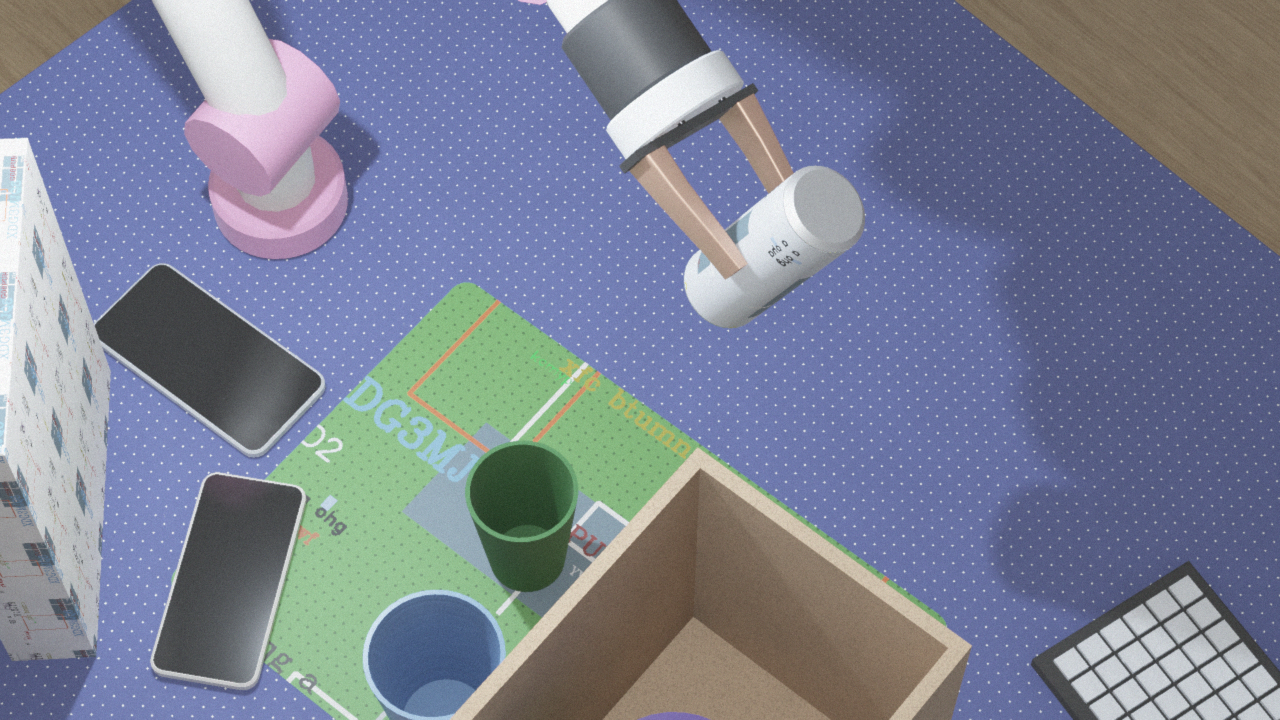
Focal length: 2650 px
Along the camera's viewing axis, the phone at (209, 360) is 1.8 metres out.
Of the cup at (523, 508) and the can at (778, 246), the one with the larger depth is the cup.
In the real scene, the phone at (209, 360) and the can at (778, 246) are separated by 0.5 metres, point to point.
